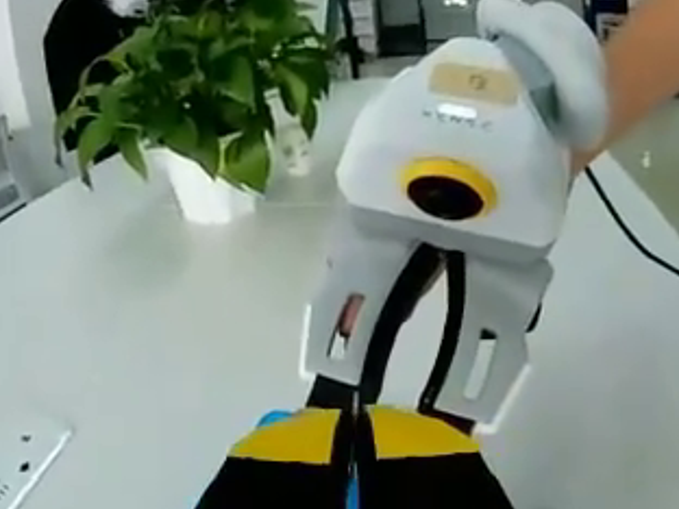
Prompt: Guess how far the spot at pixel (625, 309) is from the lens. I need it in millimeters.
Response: 359 mm

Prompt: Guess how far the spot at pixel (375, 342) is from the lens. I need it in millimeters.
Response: 165 mm

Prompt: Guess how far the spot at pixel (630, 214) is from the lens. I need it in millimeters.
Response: 506 mm

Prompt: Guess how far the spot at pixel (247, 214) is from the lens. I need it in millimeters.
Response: 661 mm

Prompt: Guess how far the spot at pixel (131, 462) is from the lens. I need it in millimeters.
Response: 290 mm

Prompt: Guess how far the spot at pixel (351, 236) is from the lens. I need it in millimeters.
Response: 175 mm

